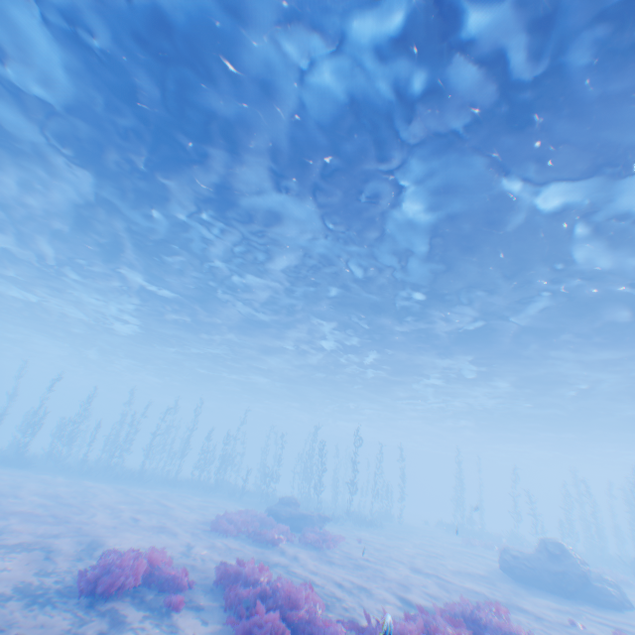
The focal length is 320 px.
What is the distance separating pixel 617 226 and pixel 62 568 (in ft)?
65.8

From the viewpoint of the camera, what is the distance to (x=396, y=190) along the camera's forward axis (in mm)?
11430

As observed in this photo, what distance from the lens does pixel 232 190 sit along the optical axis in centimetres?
1270

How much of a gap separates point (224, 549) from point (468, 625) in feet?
28.8

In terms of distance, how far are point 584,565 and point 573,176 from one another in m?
18.2

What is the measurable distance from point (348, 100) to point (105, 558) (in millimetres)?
13343

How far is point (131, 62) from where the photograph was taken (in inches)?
353

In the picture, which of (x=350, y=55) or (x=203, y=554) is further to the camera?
(x=203, y=554)

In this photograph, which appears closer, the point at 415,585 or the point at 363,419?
the point at 415,585

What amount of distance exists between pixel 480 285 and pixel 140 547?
17651mm

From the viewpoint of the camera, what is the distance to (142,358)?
41000mm

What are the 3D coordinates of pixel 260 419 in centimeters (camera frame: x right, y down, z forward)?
(-1398, 2492, 7781)

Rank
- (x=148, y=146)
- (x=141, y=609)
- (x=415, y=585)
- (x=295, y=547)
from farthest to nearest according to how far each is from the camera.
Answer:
1. (x=295, y=547)
2. (x=415, y=585)
3. (x=148, y=146)
4. (x=141, y=609)

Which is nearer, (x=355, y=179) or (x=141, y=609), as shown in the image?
(x=141, y=609)

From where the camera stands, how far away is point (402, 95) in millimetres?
8625

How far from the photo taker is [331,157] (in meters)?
10.6

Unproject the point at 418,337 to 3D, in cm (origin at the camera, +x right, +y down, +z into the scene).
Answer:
(700, 141, 2206)

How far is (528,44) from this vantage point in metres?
7.25

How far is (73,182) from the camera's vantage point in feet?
45.0

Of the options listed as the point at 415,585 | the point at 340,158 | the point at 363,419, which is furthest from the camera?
the point at 363,419

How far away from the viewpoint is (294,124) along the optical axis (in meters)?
9.84

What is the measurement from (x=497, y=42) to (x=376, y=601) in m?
15.6

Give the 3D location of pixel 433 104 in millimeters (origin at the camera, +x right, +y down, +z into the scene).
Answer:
(3166, -5829, 8695)
